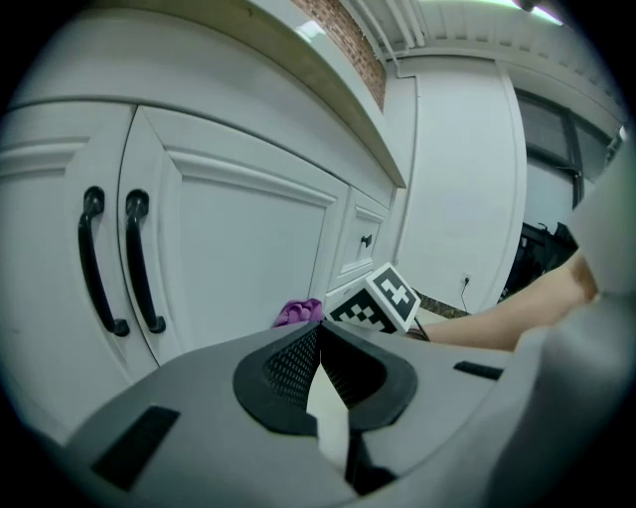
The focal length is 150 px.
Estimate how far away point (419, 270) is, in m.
1.185
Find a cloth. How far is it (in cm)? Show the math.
Pixel: (298, 313)
Opposite edges: (279, 314), (322, 308)
Apparent size = sqrt((322 - 279)**2 + (314 - 308)**2) = 43 px
Physical size ~ 7.0 cm
Depth = focal length * physical size / apparent size = 150 * 7.0 / 43 = 24.4 cm
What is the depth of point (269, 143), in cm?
13.0
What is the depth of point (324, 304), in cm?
31.5
